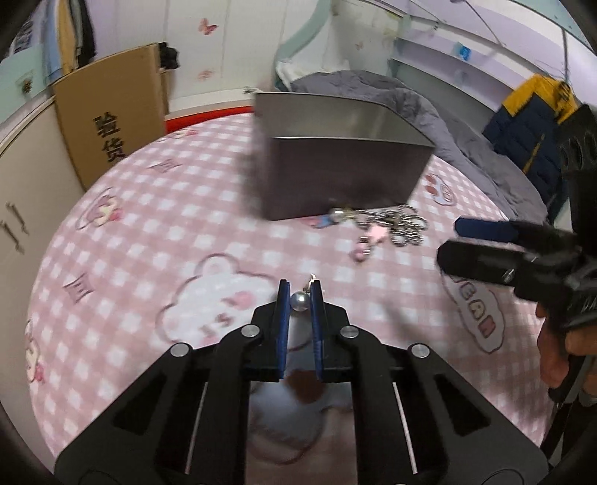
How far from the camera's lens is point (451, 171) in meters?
0.29

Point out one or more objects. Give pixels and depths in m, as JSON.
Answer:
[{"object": "pearl earring", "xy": [299, 300], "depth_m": 0.125}, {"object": "metal box", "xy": [336, 175], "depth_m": 0.155}]

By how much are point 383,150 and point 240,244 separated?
0.391 ft

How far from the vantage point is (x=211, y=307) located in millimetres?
121

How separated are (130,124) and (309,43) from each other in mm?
1371

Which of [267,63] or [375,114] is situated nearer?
[375,114]

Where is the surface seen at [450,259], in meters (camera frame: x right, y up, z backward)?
(0.071, -0.014, -0.092)

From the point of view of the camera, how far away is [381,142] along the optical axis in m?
0.14

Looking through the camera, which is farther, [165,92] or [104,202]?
[165,92]

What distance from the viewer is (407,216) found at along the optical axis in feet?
0.65

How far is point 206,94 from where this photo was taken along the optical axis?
126.0 cm

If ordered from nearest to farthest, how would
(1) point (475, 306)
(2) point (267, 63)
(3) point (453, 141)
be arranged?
(1) point (475, 306) < (3) point (453, 141) < (2) point (267, 63)

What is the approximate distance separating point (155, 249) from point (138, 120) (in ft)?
2.86

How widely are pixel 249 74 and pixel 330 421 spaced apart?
1.77m

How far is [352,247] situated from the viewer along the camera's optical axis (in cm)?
16.5

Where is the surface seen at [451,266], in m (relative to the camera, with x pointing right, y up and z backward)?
(0.071, -0.017, -0.091)

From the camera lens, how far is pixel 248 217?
170 millimetres

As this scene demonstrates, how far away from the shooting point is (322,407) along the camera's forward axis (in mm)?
92
